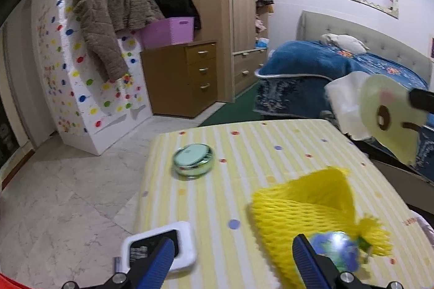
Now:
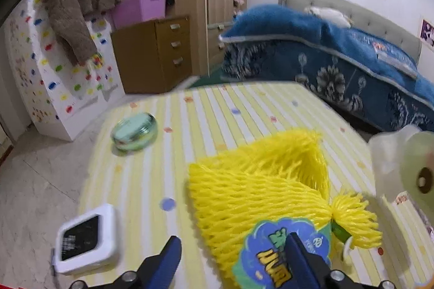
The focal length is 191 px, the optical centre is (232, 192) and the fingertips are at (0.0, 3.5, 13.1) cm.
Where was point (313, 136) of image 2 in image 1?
[343, 172]
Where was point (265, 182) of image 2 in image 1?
[311, 208]
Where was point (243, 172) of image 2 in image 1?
[294, 200]
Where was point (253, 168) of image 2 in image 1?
[301, 198]
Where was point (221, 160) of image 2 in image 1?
[276, 191]
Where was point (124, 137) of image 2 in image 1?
[187, 164]
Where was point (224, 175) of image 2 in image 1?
[281, 203]
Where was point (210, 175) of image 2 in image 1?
[270, 202]
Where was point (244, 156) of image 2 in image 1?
[293, 188]
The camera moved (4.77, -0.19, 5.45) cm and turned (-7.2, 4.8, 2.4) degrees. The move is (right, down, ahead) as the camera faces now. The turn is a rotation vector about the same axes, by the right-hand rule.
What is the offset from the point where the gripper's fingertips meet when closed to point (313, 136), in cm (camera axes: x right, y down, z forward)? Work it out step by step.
In image 1: (343, 172)
Lens distortion: too large to triangulate
Depth ≈ 18.3 cm
Right of the camera ≈ 8.5 cm
Down from the camera ≈ -5.9 cm
From the fingertips = (right, down, depth) − fingertips = (8.5, -5.9, 18.3) − (0.0, 3.5, 13.1) = (8.5, -9.4, 5.2) cm
Between the fingers? no
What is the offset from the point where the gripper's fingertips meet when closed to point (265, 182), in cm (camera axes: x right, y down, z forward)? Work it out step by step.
In image 1: (311, 208)
Lens distortion: too large to triangulate
Depth ≈ 16.2 cm
Right of the camera = (x − centre x) × depth ÷ focal length = (265 − 232) × 16.2 ÷ 191 = 2.8 cm
Down from the camera = (y − centre y) × depth ÷ focal length = (182 − 192) × 16.2 ÷ 191 = -0.8 cm
From the fingertips = (right, down, depth) − fingertips = (2.8, -0.8, 16.2) − (0.0, 3.5, 13.1) = (2.8, -4.3, 3.1) cm
Between the fingers? no
